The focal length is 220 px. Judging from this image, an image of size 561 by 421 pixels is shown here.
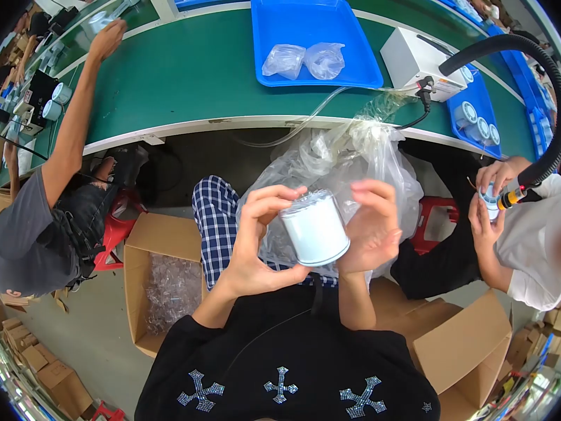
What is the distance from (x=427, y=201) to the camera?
106.9 centimetres

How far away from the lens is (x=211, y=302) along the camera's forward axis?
0.903 ft

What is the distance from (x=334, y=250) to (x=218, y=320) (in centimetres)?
23.9

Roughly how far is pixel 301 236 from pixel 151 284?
0.999 metres

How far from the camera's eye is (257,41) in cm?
33.6

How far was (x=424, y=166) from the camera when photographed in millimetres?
1171

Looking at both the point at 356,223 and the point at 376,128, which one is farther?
the point at 376,128

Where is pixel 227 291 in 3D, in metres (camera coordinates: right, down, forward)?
(-0.066, 0.100, 0.248)

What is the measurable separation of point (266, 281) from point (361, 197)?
12.7cm

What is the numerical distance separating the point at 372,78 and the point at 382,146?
14.3 centimetres

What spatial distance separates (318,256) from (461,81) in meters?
0.488

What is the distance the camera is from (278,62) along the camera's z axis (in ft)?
1.019

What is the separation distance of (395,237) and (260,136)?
98.5 centimetres

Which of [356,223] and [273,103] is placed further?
[273,103]

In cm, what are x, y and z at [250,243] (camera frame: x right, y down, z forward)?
(-2.9, 3.1, 20.1)

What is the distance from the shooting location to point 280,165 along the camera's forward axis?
48.7 centimetres

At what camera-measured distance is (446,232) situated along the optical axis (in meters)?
1.142

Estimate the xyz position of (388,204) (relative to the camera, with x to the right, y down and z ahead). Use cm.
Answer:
(10.3, -0.6, 18.8)

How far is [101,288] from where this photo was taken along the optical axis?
94.8 centimetres

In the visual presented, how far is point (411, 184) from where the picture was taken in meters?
0.464
